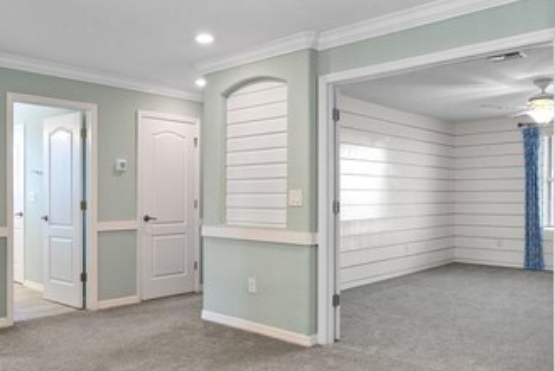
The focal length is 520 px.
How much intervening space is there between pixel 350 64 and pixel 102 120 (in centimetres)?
280

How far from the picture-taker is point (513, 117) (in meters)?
8.74

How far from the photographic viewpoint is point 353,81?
4253mm

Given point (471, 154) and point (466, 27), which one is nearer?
point (466, 27)

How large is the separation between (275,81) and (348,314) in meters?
2.45

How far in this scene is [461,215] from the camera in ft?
30.9

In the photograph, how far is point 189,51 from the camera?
467cm

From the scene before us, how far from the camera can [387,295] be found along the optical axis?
6337mm

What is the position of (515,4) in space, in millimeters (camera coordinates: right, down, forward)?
(1457, -1116, 3372)

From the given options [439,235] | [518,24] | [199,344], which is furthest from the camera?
[439,235]

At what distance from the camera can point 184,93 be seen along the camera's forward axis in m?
6.34

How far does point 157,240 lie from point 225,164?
5.20 ft

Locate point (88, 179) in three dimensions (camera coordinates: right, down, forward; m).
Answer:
(-2.02, -0.06, 5.41)

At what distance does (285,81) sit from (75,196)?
2658 mm

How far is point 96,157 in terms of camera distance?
5.43 meters

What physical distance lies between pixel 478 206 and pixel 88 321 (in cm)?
690

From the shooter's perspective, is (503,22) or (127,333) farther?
(127,333)

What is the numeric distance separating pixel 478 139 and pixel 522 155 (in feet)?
2.53

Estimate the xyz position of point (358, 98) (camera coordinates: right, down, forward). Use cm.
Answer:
(104, -114, 699)

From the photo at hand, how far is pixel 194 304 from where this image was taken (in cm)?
561

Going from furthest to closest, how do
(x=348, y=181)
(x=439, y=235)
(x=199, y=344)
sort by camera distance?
(x=439, y=235), (x=348, y=181), (x=199, y=344)

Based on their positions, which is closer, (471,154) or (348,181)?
(348,181)

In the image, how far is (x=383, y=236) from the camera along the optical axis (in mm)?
7512
